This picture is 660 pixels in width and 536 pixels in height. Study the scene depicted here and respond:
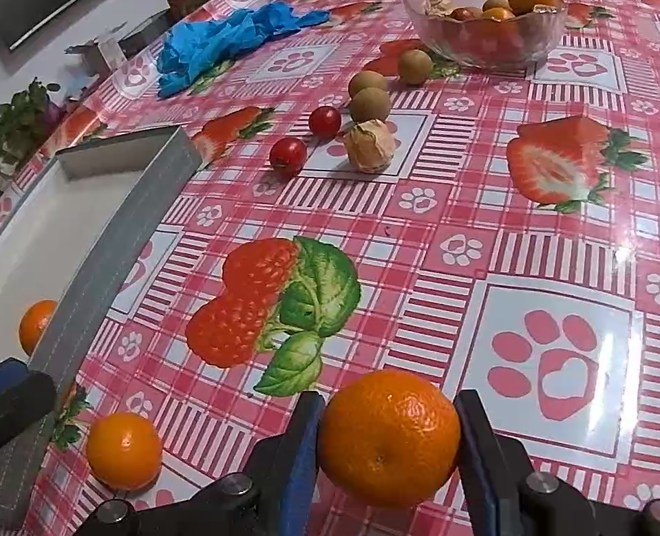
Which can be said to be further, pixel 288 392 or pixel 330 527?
pixel 288 392

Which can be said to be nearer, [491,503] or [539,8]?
[491,503]

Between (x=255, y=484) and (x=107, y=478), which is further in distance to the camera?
(x=107, y=478)

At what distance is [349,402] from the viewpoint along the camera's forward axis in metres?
0.103

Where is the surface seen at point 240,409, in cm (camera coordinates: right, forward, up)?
(-4.0, 17.3, -6.0)

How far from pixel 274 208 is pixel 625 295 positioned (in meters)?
0.190

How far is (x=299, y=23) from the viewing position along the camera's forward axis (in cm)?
43.9

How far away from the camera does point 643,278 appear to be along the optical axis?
147 millimetres

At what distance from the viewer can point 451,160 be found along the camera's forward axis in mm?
224

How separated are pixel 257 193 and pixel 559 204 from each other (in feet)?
0.573

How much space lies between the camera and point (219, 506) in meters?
0.070

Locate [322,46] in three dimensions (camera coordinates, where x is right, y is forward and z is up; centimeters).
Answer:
(-1.3, 38.3, 22.2)

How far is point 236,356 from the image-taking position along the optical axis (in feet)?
0.623

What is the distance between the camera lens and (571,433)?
123mm

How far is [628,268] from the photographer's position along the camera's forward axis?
15.2 centimetres

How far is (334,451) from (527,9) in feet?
1.072

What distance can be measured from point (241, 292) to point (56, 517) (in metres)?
0.169
